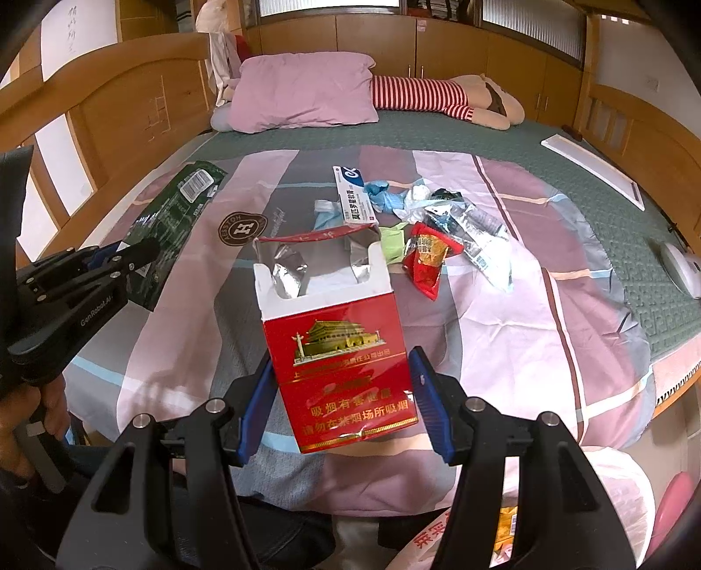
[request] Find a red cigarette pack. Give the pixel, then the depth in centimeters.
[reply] (337, 346), 10 centimetres
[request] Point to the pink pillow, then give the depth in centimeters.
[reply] (302, 91), 71 centimetres
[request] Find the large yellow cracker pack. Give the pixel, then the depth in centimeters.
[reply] Not in view.
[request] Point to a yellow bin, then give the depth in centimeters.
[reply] Yellow bin not found.
